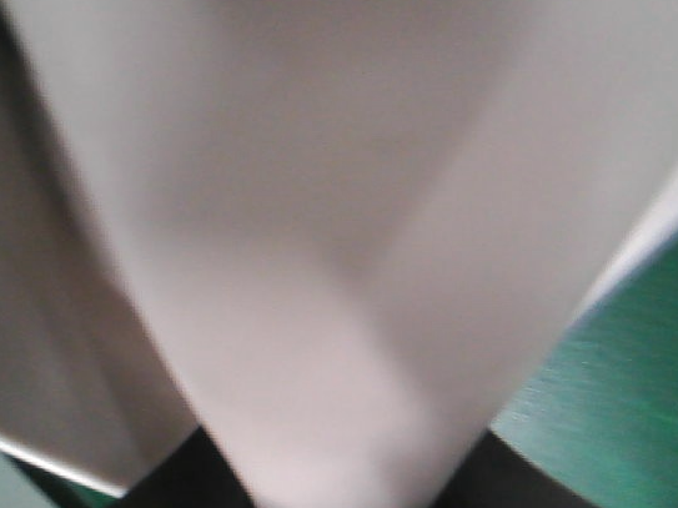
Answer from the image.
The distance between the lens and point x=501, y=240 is 11 cm.
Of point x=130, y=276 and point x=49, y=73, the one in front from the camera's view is point x=49, y=73.
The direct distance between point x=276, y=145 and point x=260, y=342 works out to 4 cm.
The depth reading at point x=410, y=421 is 10 cm.
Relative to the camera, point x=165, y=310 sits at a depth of 13 cm.
